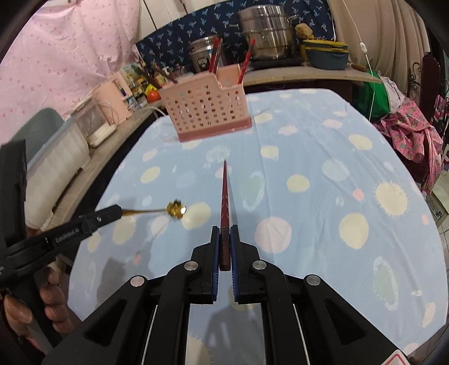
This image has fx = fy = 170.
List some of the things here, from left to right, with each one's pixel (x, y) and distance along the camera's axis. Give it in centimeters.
clear plastic container: [89, 117], 63.4 cm
red tomato: [153, 96], 81.8 cm
metal pot: [200, 53], 74.8 cm
pink plastic basket: [204, 104], 34.3 cm

